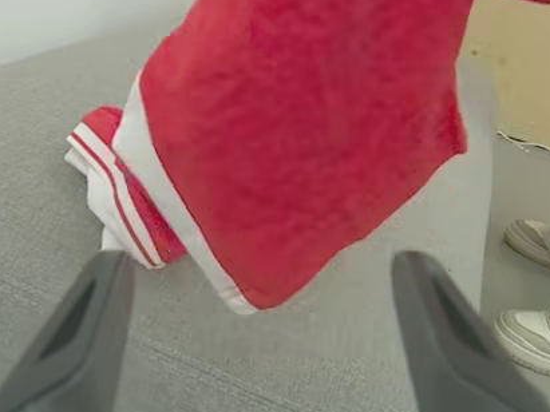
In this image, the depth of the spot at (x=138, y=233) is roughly 396 millimeters.
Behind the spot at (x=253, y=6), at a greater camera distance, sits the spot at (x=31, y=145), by 262 millimeters.
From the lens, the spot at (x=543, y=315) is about 1006 millimeters away.
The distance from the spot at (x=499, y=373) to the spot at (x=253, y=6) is 181 millimeters.
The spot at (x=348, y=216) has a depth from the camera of 278 millimeters.
